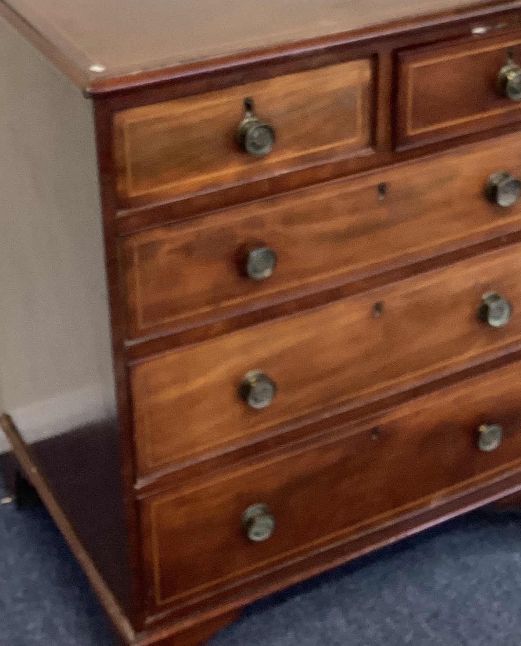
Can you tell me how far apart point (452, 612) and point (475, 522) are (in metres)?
0.20

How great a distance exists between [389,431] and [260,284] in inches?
13.3

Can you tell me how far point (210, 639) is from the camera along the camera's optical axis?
1608mm

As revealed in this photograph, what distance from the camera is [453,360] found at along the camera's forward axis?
1.51 meters

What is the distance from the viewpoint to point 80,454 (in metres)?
1.49

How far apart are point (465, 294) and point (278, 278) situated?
0.29 meters

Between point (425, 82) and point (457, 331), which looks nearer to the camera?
point (425, 82)

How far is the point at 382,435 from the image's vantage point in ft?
4.94

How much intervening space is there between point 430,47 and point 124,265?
0.41 metres

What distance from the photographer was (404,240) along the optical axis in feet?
4.48

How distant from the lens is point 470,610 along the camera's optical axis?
1676mm

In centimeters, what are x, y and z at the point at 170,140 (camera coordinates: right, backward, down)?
(-9, -114, -18)

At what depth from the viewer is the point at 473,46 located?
49.5 inches

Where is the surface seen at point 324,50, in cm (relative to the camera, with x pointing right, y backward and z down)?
(7, -117, -28)

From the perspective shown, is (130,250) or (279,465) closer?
(130,250)

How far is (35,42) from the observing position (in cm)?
116

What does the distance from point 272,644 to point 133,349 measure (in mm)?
601

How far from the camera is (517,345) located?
1.55 m

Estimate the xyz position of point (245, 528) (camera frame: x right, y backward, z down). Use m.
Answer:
(-0.02, -1.45, 0.26)

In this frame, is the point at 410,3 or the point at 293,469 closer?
the point at 410,3

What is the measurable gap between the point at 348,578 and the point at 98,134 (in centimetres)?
90
